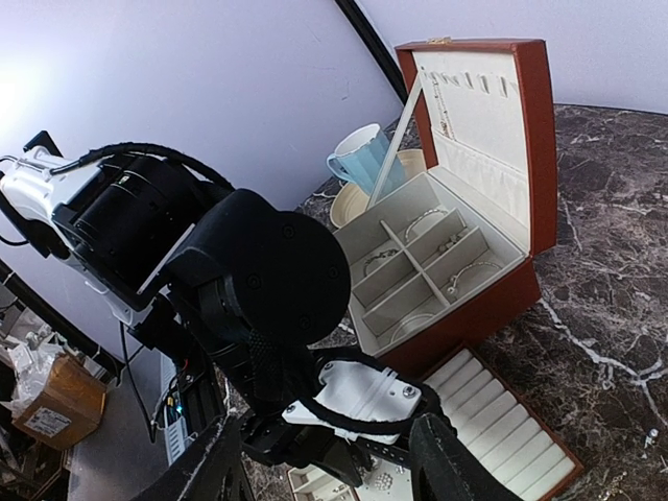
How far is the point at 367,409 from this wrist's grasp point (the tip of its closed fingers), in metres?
0.10

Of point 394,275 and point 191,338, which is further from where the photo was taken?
point 191,338

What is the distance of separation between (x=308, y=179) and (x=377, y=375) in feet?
2.26

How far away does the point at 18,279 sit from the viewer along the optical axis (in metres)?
0.60

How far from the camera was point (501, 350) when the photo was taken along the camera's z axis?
0.29 metres

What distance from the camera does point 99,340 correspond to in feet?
2.41

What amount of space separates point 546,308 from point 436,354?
113 mm

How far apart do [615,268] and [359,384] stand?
0.27m

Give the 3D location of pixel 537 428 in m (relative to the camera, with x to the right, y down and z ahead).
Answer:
(0.153, 0.127, 0.204)

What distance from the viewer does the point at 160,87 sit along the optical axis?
2.097 ft

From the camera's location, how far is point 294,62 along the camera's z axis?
74.1 centimetres

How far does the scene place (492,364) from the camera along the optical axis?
0.29 meters

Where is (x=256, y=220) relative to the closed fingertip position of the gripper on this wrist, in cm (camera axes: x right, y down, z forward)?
(-2.7, -6.4, 4.3)

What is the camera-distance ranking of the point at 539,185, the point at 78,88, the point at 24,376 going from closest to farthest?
the point at 539,185, the point at 78,88, the point at 24,376

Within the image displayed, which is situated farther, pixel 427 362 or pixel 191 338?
pixel 191 338

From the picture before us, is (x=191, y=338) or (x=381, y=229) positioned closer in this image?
(x=381, y=229)

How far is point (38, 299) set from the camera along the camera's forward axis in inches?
24.98

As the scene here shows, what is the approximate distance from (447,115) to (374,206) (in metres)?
0.16

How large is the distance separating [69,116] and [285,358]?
70.9 centimetres

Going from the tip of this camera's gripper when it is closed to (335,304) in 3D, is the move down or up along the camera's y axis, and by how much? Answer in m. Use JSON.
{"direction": "up", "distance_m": 0.030}

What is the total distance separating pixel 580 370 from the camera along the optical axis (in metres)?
0.23

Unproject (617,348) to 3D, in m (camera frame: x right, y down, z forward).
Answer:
(0.238, 0.078, 0.215)

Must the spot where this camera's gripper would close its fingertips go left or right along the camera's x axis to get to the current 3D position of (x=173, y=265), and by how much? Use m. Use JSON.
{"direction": "left", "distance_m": 0.069}

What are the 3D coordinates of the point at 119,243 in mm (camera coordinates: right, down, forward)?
(-106, -4, 165)

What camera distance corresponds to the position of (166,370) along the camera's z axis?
0.62 meters

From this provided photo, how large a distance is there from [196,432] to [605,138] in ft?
2.31

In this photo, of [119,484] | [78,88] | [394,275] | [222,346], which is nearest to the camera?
[222,346]
